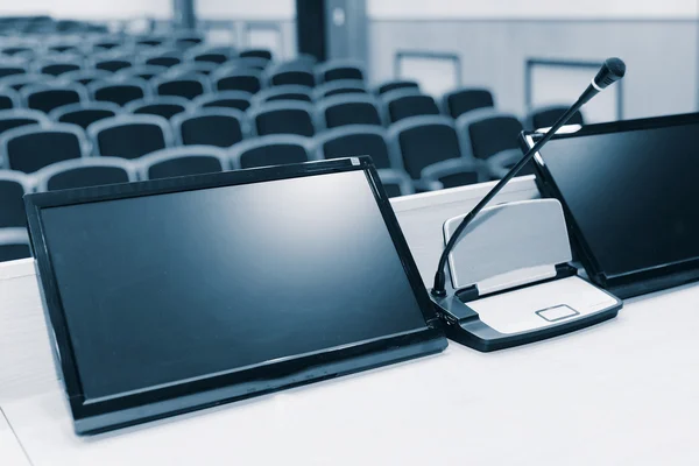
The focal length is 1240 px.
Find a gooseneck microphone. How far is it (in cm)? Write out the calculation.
Pixel: (594, 89)
Edge pixels: (431, 291), (618, 58)
Size in the image = √((618 − 431)² + (291 − 58)²) = 299 px
Actual size ≈ 38.8 cm
Depth = focal length × actual size / size in the image = 1240 × 38.8 / 299 = 160.9 cm
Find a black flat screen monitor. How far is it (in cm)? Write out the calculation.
Pixel: (223, 287)
Edge pixels: (48, 304), (415, 266)
Size in the image = √((415 − 48)² + (304 − 266)²) = 369 px
Actual size ≈ 49.5 cm
Depth = focal length × actual size / size in the image = 1240 × 49.5 / 369 = 166.3 cm
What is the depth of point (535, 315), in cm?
182.1
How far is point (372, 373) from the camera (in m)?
1.700
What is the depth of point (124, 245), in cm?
164.4
